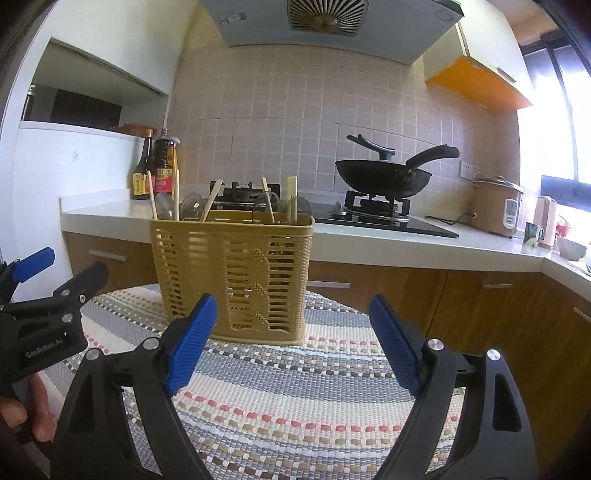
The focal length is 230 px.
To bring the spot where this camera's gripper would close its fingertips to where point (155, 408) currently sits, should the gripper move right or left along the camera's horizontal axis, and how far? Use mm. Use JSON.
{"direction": "left", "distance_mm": 40}

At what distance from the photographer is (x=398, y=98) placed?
830 millimetres

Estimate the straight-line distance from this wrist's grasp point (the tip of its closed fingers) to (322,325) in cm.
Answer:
19.0

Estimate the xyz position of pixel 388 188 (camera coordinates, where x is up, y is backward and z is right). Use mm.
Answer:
(143, -583, 261)

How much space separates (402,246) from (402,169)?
0.26m

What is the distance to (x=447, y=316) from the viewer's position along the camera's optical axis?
440 mm

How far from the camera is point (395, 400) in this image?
0.17 m

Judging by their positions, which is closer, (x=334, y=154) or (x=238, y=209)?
(x=238, y=209)

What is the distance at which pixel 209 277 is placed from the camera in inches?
9.05

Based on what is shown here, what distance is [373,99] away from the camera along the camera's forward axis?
840mm

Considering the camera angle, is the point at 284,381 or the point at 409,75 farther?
the point at 409,75

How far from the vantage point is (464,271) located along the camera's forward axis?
405mm

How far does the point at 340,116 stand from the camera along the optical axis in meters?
0.87

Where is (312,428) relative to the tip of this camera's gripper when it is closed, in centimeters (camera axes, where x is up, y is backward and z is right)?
(-12.5, -1.6, 1.4)

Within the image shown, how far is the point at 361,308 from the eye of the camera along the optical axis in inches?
16.86

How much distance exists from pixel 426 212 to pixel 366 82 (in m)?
0.68

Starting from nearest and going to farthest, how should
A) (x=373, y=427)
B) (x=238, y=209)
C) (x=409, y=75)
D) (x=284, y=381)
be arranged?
(x=373, y=427) → (x=284, y=381) → (x=238, y=209) → (x=409, y=75)

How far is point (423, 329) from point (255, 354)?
1.379 ft

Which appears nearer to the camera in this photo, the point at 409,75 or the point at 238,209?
the point at 238,209

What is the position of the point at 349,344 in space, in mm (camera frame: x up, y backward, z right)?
(-130, -258, 68)

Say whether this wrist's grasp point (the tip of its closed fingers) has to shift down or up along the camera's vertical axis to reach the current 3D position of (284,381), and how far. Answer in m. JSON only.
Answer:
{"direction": "down", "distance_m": 0.107}

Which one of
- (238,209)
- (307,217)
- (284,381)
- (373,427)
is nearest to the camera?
(373,427)

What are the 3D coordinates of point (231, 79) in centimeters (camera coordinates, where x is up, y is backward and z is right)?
(74.2, -82.8, -29.1)

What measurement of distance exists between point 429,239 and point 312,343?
327 mm

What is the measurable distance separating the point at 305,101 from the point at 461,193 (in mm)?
889

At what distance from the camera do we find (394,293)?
0.42 metres

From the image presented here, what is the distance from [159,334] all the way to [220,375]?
0.11 m
